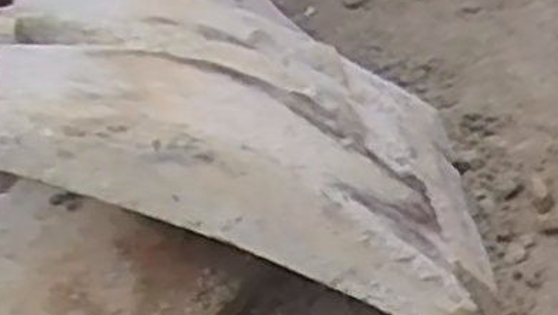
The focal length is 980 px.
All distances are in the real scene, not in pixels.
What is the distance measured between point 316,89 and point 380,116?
0.217 feet

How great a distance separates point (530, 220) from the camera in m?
0.617

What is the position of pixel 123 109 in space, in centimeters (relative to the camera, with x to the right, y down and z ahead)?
(-7.7, -2.4, 49.1)

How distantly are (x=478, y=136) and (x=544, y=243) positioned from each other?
12.0 cm

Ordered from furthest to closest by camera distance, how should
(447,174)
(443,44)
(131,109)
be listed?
(443,44)
(447,174)
(131,109)

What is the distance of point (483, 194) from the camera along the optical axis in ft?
2.071

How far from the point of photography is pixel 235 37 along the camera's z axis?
584 millimetres

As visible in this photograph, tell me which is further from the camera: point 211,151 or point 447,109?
point 447,109

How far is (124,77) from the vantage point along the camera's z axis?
510mm

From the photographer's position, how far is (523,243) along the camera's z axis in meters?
0.601

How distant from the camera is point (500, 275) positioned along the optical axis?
1.895 feet

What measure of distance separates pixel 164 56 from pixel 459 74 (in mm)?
308

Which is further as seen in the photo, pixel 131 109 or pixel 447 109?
pixel 447 109

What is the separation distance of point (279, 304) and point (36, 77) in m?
0.186

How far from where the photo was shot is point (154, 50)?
547 millimetres

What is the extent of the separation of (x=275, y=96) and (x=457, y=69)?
0.271m

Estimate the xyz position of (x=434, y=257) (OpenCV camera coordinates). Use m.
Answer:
(0.087, 0.056, 0.542)

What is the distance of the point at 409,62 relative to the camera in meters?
0.787

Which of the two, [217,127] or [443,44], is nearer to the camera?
[217,127]

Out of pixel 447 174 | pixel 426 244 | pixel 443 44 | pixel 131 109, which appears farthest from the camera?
pixel 443 44

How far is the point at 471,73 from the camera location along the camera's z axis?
0.764 metres

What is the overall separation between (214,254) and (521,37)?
0.377 meters

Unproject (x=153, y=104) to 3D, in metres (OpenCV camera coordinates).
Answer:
(-0.063, -0.027, 0.498)
